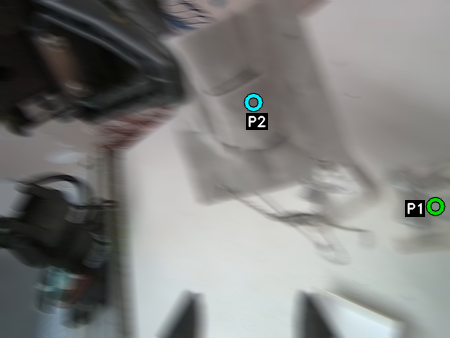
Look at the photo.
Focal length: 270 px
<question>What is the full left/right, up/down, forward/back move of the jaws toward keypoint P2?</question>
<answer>To get to keypoint P2: 0.1cm to the right, 6.0cm up and 2.9cm forward.</answer>
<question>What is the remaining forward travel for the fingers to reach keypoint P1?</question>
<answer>14.5cm along the approach axis.</answer>
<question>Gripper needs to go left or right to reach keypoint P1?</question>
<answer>Easy: right.</answer>
